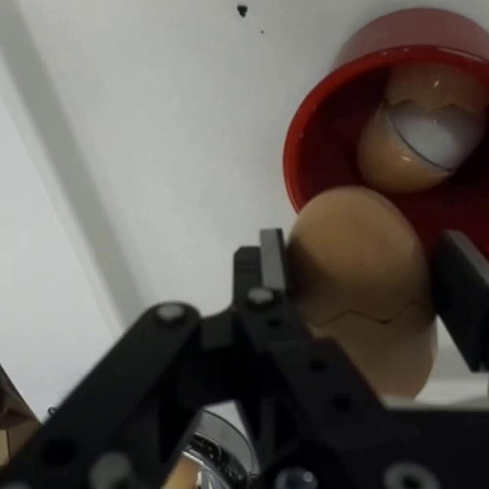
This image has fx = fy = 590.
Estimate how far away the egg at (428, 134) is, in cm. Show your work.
Real size ~ 4.2 cm
Opposite edges: (376, 109), (469, 155)
Size in pixels = sqrt((469 - 376)**2 + (155 - 109)**2) = 104 px
Depth = focal length * real size / size in pixels = 590 * 4.2 / 104 = 23.8 cm
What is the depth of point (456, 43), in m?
0.202
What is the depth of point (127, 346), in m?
0.107
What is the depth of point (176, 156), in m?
0.362
